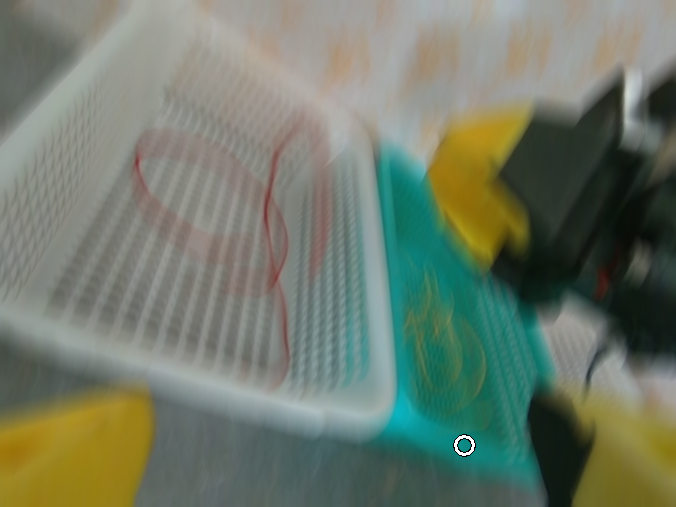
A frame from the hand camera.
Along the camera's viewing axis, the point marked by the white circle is 0.305m out.
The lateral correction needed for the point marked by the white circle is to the right.
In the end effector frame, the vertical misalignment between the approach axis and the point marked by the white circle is 0.188m down.
